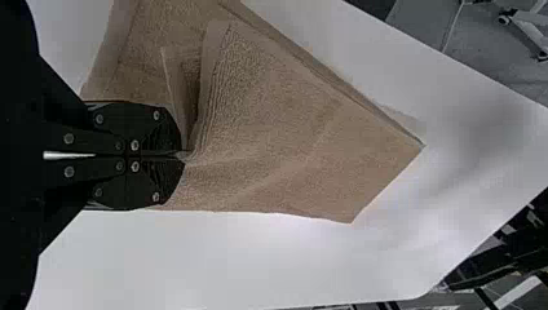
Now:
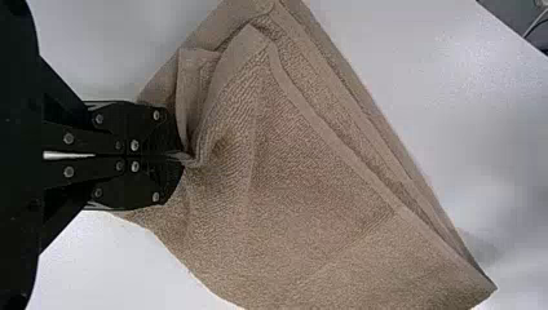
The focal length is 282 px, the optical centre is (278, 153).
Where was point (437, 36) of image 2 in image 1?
[352, 43]
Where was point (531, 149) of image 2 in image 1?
[426, 104]
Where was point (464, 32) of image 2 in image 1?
[370, 38]
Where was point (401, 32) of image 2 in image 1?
[328, 44]
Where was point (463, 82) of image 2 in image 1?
[373, 68]
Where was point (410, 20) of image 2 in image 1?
[333, 35]
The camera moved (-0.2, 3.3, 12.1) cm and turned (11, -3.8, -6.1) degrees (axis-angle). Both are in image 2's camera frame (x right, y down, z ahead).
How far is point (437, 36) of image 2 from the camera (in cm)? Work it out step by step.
Same point in image 1: (352, 43)
Lens distortion: small
Corrected for the turn = (352, 43) rotated by (-11, 3.8, 6.1) degrees = (376, 109)
Disparity in y = 109 - 36 = 73 px
Pixels from centre = 109 - 153 = -44 px
Depth = (focal length * move down - pixels from centre * move ahead) / disparity = (282 * 3.3 - (-44) * 12.1) / 73 = (930.6 - (-532.4)) / 73 = 1463 / 73 = 20.0 cm
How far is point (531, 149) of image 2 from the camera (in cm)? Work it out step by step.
Same point in image 1: (426, 104)
Lens distortion: small
Corrected for the turn = (426, 104) rotated by (-11, 3.8, 6.1) degrees = (451, 175)
Disparity in x = 451 - 531 = -80 px
Pixels from centre = 451 - 278 = 173 px
Depth = (focal length * move right - pixels from centre * move ahead) / disparity = (282 * (-0.2) - 173 * 12.1) / (-80) = (-56.4 - 2093.3) / (-80) = -2149.7 / (-80) = 26.9 cm
